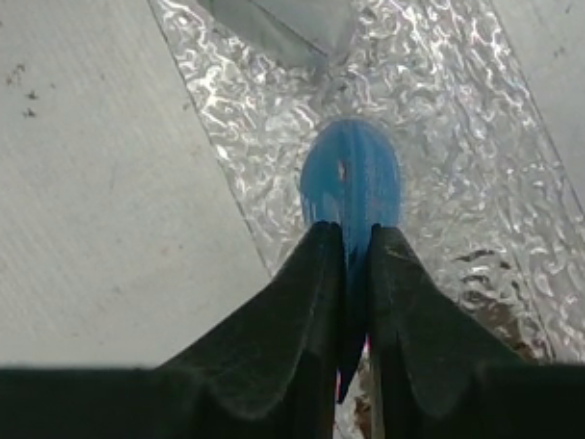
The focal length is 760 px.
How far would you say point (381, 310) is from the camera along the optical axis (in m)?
0.10

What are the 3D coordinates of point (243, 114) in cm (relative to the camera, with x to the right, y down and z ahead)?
(-1.8, -4.0, 28.5)

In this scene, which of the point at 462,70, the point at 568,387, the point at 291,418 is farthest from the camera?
the point at 462,70

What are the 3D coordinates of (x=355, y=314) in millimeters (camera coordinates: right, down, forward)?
(11, 16, 130)

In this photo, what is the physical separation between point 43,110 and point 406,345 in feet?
0.88

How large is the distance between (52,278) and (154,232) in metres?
0.05

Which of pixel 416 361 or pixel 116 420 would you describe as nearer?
pixel 116 420

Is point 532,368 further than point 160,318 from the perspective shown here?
No

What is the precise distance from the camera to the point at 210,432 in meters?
0.04

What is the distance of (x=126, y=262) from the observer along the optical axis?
1.081ft

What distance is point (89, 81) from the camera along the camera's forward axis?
316 mm

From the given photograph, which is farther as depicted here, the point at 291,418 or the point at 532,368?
the point at 291,418

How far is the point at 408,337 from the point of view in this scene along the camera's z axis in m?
0.09

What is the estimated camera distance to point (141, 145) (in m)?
0.32

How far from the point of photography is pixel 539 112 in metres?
0.29

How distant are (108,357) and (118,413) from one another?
1.041 ft

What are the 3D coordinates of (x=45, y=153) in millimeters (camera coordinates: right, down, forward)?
(-102, -28, 324)

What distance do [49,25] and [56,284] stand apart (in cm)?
10.8

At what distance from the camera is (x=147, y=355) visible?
0.34m

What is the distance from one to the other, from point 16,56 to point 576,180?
23.4 centimetres

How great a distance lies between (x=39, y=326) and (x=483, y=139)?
0.20 metres

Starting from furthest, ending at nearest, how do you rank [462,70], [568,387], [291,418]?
[462,70], [291,418], [568,387]

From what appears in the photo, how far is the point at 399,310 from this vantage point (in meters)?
0.10
